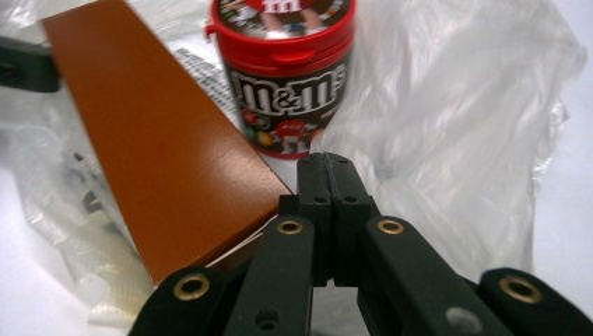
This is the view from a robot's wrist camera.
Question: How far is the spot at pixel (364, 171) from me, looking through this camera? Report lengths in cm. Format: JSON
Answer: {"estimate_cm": 15}

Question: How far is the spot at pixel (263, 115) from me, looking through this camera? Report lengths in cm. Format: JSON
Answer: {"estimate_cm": 15}

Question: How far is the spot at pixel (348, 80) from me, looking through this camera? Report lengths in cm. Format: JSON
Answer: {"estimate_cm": 15}

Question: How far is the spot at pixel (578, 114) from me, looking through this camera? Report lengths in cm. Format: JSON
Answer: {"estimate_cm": 18}

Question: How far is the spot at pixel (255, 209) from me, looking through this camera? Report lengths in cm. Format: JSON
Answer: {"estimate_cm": 9}

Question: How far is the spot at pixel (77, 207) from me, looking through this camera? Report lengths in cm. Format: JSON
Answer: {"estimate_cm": 16}

